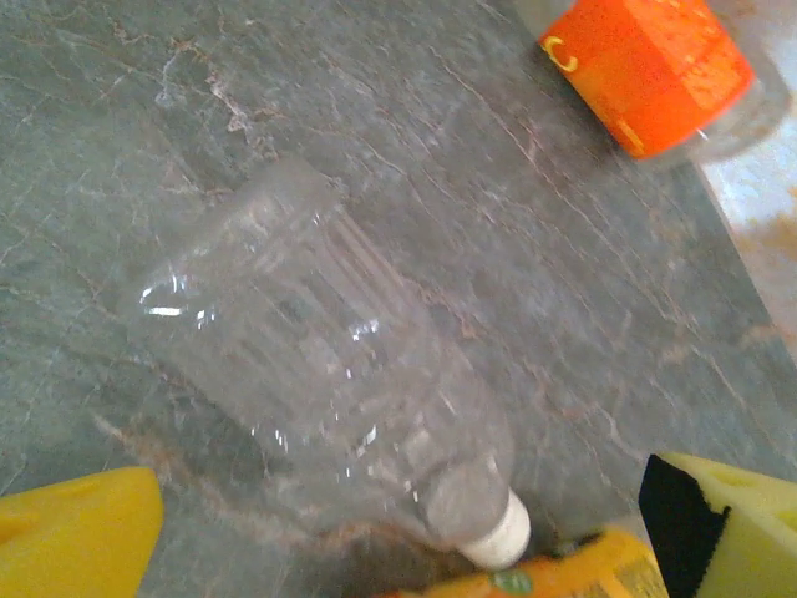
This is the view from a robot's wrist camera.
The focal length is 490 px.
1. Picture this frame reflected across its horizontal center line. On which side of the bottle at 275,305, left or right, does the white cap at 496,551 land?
right
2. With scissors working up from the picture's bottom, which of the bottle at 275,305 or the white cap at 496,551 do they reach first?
the white cap
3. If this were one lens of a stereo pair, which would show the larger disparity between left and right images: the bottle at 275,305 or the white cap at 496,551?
the bottle
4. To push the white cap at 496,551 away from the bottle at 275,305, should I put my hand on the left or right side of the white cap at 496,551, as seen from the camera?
left
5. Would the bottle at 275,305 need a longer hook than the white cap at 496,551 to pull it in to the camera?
no
